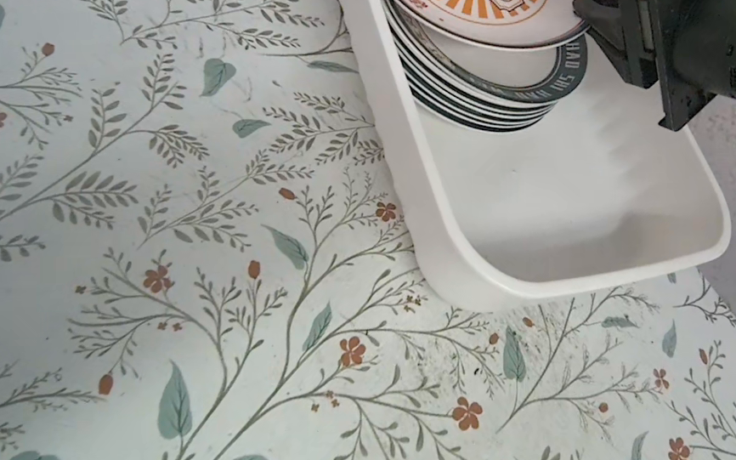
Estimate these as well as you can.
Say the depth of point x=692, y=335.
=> Close to 420 mm.
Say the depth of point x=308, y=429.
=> Close to 306 mm.
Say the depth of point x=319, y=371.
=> Close to 319 mm.
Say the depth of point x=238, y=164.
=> Close to 352 mm.
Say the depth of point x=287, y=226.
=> Close to 347 mm.
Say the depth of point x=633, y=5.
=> Close to 303 mm.
